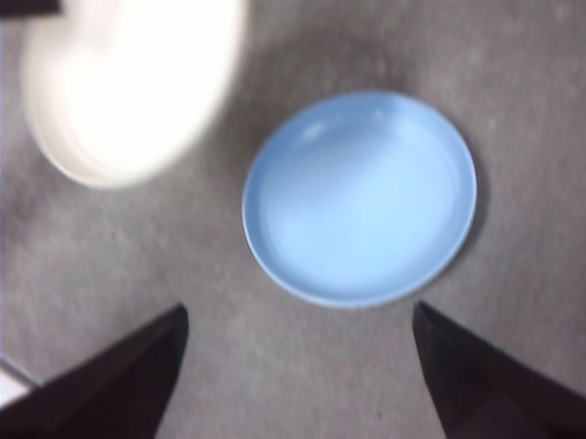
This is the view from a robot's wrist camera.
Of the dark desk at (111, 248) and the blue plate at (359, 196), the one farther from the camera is the dark desk.
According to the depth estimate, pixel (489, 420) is 0.082 m from the camera.
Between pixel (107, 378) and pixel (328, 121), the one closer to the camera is pixel (107, 378).
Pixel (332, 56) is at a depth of 0.457 m.
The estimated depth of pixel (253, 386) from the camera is 0.336 m.
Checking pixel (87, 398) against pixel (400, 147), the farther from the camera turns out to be pixel (400, 147).
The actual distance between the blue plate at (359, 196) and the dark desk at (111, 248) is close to 0.262 m.
